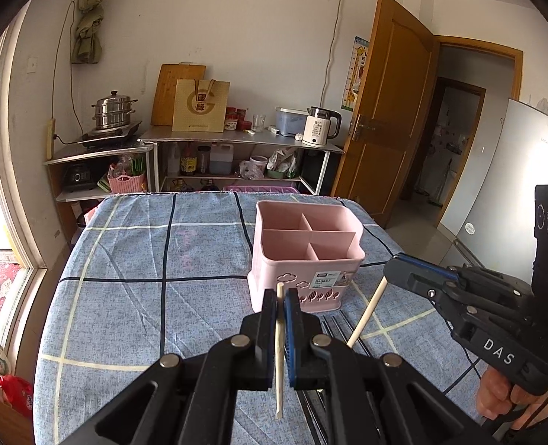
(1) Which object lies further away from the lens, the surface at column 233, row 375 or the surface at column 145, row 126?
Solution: the surface at column 145, row 126
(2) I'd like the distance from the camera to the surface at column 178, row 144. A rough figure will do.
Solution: approximately 1.3m
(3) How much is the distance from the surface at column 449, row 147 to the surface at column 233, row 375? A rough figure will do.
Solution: approximately 4.3m
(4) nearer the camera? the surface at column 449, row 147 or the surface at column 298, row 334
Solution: the surface at column 298, row 334
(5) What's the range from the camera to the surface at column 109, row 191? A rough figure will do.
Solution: approximately 1.1m
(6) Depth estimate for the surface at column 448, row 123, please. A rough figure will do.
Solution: approximately 2.6m
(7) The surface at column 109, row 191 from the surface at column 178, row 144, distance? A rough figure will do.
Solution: approximately 0.5m
